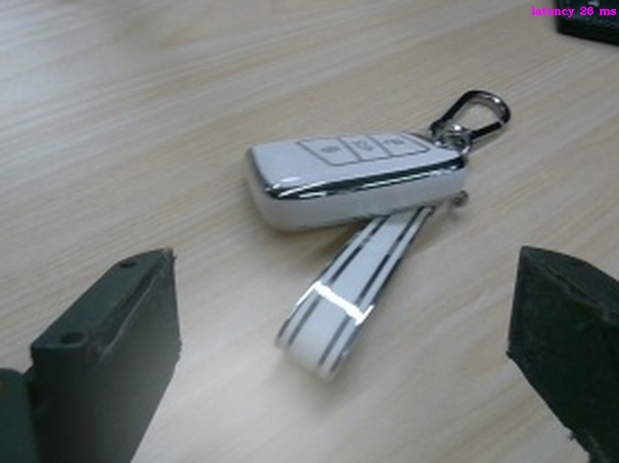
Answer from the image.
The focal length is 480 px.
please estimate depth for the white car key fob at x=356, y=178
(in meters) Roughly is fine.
It's about 0.14 meters away.

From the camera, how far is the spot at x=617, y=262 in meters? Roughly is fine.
Its depth is about 0.17 meters.

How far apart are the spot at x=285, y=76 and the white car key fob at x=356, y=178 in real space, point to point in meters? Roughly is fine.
I'd say 0.08 meters.

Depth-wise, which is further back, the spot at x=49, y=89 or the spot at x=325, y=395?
That's the spot at x=49, y=89.

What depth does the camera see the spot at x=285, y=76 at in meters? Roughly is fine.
It's roughly 0.20 meters from the lens.

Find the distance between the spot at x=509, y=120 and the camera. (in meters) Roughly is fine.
Its depth is about 0.20 meters.

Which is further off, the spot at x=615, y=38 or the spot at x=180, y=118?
That would be the spot at x=615, y=38.

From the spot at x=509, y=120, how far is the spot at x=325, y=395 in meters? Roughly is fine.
Around 0.14 meters, point to point.

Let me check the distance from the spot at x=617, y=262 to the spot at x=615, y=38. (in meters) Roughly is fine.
Around 0.14 meters, point to point.

